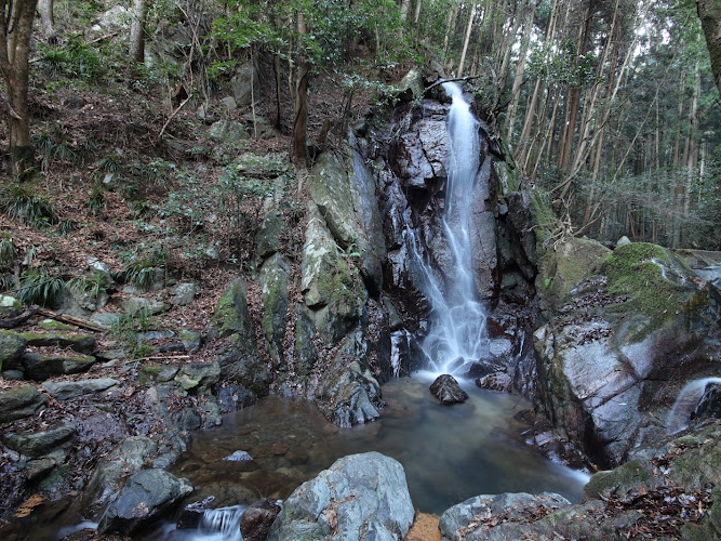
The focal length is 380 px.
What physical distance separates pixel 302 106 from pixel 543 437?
9.10 m

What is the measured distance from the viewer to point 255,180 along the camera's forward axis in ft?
31.4

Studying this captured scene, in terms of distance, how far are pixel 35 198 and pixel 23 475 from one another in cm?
559

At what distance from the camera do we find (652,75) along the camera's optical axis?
75.4 ft

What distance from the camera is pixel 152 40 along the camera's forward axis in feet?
40.2

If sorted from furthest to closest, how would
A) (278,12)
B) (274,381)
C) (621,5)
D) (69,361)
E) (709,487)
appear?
(621,5)
(278,12)
(274,381)
(69,361)
(709,487)

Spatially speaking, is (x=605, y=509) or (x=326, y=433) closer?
(x=605, y=509)

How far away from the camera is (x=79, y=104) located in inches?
395

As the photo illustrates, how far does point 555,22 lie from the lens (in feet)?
54.5

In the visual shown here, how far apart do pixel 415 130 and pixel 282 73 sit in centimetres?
533

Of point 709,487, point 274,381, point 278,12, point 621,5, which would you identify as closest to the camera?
point 709,487

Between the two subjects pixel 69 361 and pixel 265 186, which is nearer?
pixel 69 361

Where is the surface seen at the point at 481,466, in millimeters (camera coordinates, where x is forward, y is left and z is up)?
(5712, -1855, -2997)

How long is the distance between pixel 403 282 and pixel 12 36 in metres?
9.87

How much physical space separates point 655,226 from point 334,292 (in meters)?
25.3

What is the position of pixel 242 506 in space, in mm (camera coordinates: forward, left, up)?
(4444, 1359, -2737)

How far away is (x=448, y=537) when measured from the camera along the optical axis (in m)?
3.96

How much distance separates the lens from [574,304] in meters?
7.89

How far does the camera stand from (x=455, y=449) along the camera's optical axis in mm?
6165

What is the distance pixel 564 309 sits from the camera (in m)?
7.96

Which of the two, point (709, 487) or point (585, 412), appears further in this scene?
point (585, 412)

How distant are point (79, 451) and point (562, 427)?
22.9 ft

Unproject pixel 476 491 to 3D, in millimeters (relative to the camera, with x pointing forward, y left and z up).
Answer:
(5120, -1588, -3025)
